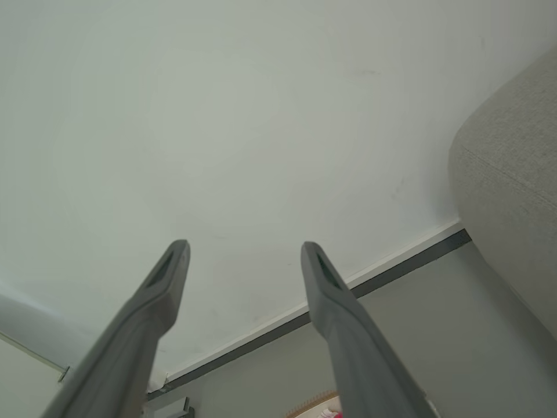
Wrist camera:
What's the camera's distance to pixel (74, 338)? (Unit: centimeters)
84.5 centimeters.

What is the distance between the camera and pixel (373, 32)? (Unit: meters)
0.465 meters.

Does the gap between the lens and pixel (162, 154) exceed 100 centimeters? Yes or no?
No.

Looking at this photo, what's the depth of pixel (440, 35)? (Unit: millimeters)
468 millimeters.

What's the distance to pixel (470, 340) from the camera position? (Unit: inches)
20.0 inches.

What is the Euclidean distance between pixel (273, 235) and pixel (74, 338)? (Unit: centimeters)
78.1 centimeters.

